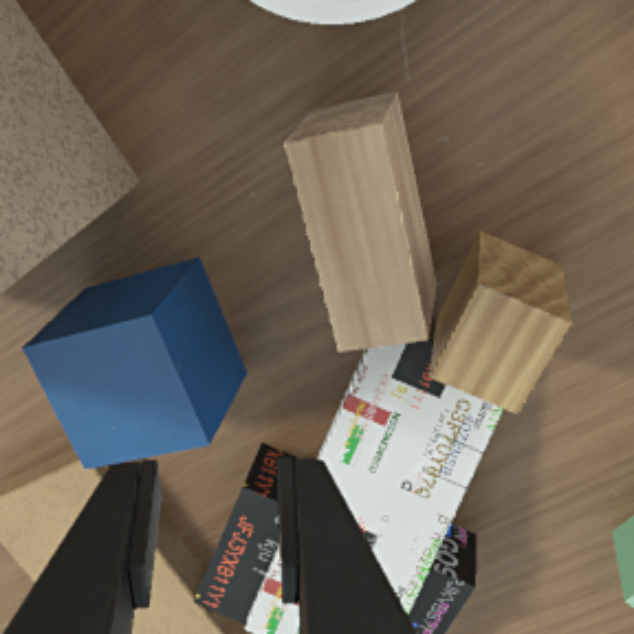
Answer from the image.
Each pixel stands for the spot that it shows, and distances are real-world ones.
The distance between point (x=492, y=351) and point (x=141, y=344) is 9.3 centimeters.
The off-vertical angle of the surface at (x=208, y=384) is 0 degrees.
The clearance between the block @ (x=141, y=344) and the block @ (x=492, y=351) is 6.6 centimeters.
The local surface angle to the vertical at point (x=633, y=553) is 0 degrees.
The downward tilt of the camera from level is 62 degrees.
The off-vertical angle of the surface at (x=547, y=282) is 0 degrees.
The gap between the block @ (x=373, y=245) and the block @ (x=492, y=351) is 0.4 centimeters.
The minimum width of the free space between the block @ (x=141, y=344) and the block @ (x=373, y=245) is 4.4 centimeters.
